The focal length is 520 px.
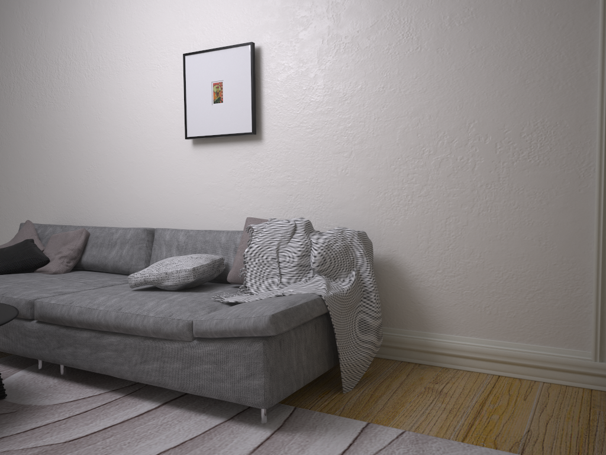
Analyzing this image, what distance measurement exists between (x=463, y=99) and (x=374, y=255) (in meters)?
0.99

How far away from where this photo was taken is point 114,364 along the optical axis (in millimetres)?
2470

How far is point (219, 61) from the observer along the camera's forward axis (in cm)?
342

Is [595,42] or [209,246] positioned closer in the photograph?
[595,42]

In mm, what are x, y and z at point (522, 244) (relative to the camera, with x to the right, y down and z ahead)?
(1014, 86, 2674)

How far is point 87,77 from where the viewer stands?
4.12m

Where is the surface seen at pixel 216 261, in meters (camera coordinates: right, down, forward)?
(-0.61, 0.19, 2.98)

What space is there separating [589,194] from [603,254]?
0.96ft

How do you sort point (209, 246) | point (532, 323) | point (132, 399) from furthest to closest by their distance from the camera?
point (209, 246) > point (532, 323) > point (132, 399)

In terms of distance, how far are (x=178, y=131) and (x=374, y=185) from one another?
5.08ft

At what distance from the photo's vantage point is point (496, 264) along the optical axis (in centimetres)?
274

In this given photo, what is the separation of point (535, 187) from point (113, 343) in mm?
2187

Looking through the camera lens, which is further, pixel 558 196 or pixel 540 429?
pixel 558 196

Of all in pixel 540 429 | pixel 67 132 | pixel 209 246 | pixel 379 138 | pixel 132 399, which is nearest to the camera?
pixel 540 429

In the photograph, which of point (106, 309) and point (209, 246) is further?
point (209, 246)

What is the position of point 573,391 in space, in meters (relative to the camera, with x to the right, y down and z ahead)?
(1.21, 0.79, 2.53)

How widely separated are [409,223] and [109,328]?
64.8 inches

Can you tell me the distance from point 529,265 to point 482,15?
131cm

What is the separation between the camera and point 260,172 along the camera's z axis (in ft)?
11.2

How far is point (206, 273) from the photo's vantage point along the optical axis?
2.85 metres

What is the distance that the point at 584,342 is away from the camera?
2568mm

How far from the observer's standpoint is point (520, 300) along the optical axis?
2697 mm

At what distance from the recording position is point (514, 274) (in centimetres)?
270
